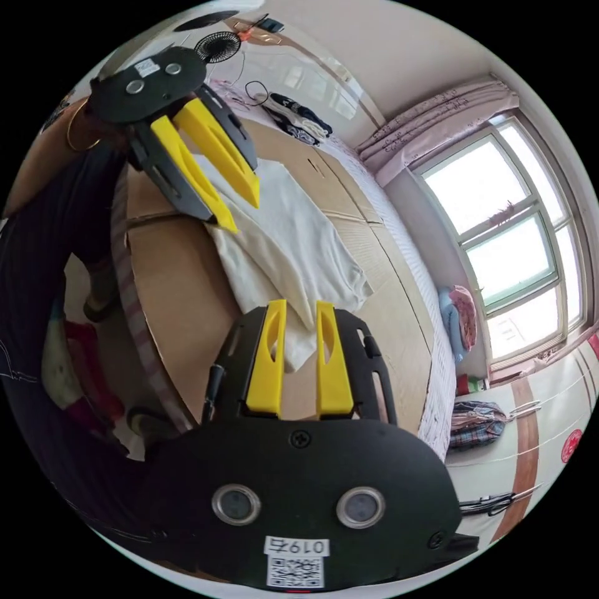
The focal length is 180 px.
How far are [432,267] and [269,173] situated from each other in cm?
250.3

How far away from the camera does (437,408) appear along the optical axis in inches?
27.04

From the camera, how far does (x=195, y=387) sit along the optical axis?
0.173m

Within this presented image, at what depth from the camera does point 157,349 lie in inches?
6.39

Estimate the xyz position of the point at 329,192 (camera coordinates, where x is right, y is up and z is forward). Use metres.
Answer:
(0.120, 0.460, 0.637)

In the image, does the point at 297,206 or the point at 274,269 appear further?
the point at 297,206

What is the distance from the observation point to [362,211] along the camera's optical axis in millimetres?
812

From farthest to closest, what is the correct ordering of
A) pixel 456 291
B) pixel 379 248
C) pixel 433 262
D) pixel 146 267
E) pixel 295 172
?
pixel 433 262
pixel 456 291
pixel 379 248
pixel 295 172
pixel 146 267

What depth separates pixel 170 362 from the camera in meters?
0.165

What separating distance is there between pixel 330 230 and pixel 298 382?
14.72 inches

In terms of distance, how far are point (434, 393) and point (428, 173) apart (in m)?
2.872

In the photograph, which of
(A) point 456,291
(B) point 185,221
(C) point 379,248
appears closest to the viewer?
(B) point 185,221

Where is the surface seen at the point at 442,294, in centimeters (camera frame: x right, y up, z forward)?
(169.9, 11.0, 169.2)

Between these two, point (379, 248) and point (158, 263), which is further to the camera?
point (379, 248)

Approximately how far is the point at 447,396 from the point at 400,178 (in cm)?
259.9

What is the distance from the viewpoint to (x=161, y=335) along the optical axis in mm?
170

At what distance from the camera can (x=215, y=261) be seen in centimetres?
24.6

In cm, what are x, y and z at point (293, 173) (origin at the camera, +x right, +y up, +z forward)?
(-2.2, 44.6, 50.7)

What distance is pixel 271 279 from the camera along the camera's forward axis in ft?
0.913

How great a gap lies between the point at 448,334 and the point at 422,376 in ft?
4.571

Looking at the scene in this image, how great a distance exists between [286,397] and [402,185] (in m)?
2.800

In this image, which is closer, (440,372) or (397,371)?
(397,371)

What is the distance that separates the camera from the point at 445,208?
1.794 meters
